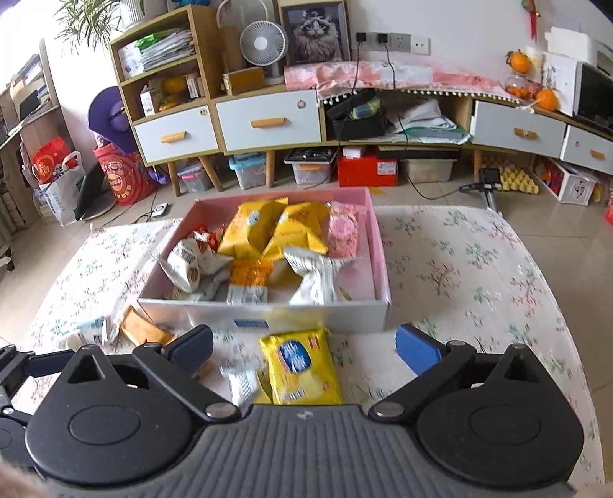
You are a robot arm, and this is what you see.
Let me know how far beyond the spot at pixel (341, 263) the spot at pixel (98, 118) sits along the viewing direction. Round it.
63 centimeters.
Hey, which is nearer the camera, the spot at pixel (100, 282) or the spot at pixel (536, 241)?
The spot at pixel (100, 282).
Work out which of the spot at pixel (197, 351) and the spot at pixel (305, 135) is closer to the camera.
The spot at pixel (197, 351).
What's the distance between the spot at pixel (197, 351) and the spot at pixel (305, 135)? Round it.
96 centimeters.
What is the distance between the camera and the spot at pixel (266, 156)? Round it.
105 centimeters.
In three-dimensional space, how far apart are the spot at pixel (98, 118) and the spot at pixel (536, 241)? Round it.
180 centimeters.
